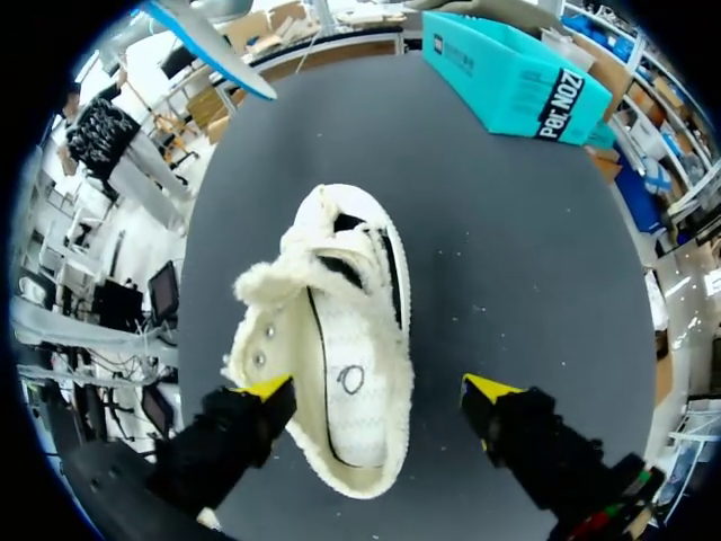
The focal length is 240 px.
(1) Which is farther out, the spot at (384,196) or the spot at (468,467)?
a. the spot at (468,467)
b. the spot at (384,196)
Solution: b
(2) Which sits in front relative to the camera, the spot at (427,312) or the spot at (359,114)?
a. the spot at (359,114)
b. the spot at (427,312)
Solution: b
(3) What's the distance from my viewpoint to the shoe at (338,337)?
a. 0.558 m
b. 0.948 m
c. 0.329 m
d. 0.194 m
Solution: d
